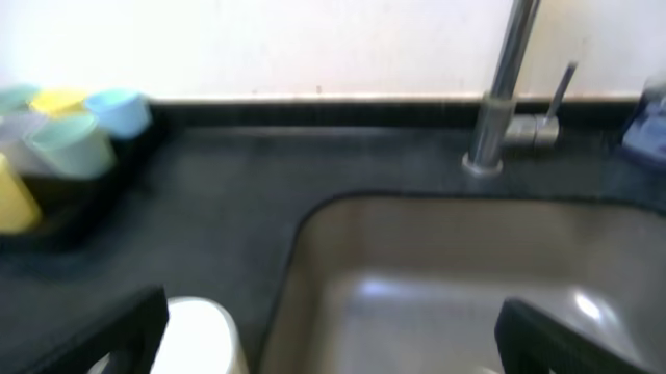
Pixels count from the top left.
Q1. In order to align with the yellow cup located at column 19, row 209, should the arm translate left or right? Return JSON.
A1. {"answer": "left"}

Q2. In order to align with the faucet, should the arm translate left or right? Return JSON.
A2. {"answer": "right"}

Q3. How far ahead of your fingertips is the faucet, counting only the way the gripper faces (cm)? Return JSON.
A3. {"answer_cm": 26.9}

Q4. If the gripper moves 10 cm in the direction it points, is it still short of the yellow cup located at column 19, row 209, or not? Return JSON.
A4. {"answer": true}

